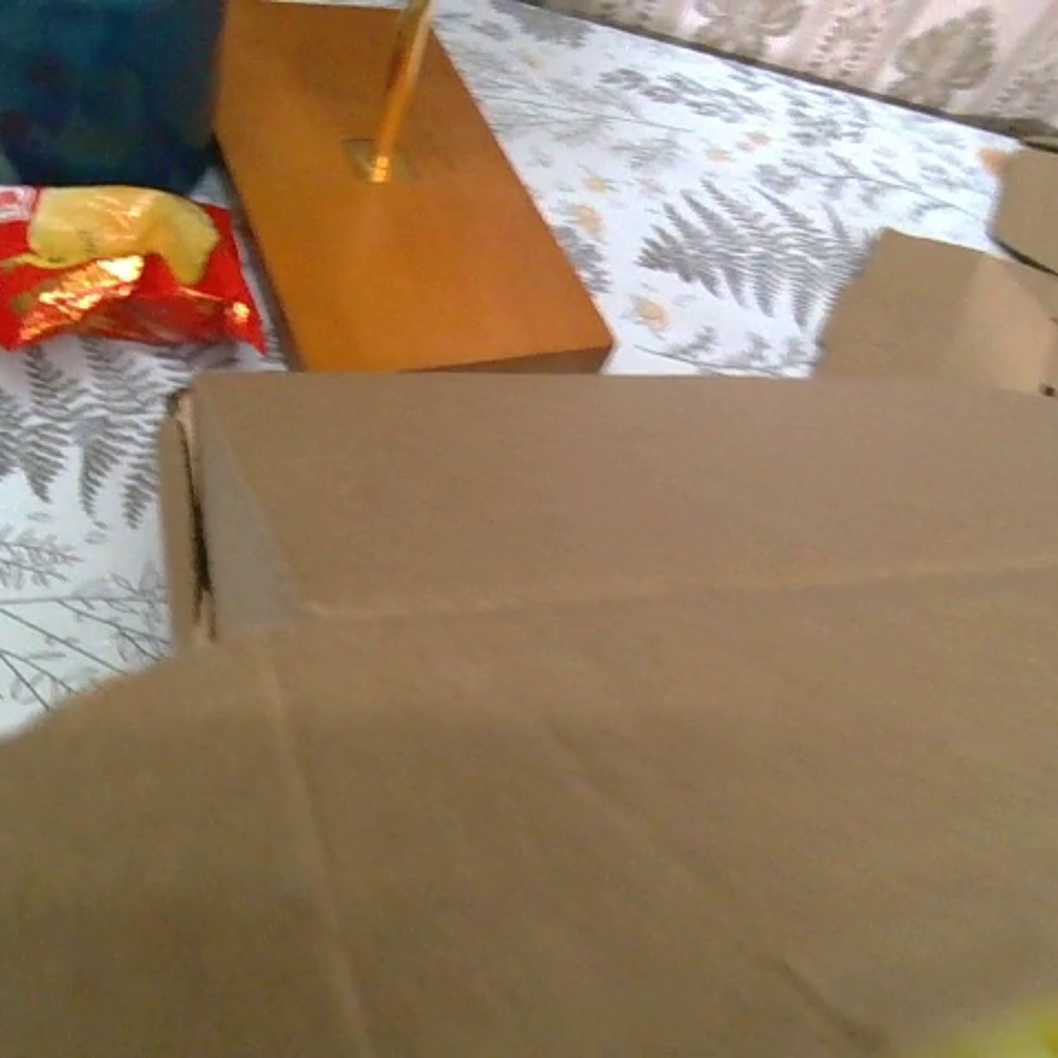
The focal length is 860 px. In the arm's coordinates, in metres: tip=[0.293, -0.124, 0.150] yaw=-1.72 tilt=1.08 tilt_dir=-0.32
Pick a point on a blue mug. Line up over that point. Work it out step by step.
Blue mug: pixel (73, 89)
Spot straight below the gripper: (307, 988)
Error right in the image ≈ -0.101 m
Error up in the image ≈ 0.230 m
Image right, in the arm's axes = (cos(yaw), sin(yaw)) = (cos(-1.72), sin(-1.72)) = (-0.149, -0.989)
Image up, in the arm's axes = (-sin(yaw), cos(yaw)) = (0.989, -0.149)
Move = error right · image right + error up · image up = -0.101 · (-0.149, -0.989) + 0.230 · (0.989, -0.149) = (0.243, 0.066) m
New position = tip + move = (0.293, -0.124) + (0.243, 0.066) = (0.536, -0.058) m
Distance to move = √(0.243² + 0.066²) = 0.252 m
Lined up before moving (within 0.02 m)? 0.252 ≥ 0.02, so no
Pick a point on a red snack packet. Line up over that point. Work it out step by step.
Red snack packet: pixel (117, 263)
Spot straight below the gripper: (307, 988)
Error right in the image ≈ -0.079 m
Error up in the image ≈ 0.185 m
Image right, in the arm's axes = (cos(yaw), sin(yaw)) = (cos(-1.72), sin(-1.72)) = (-0.149, -0.989)
Image up, in the arm's axes = (-sin(yaw), cos(yaw)) = (0.989, -0.149)
Move = error right · image right + error up · image up = -0.079 · (-0.149, -0.989) + 0.185 · (0.989, -0.149) = (0.195, 0.051) m
New position = tip + move = (0.293, -0.124) + (0.195, 0.051) = (0.488, -0.073) m
Distance to move = √(0.195² + 0.051²) = 0.202 m
Lined up before moving (within 0.02 m)? 0.202 ≥ 0.02, so no
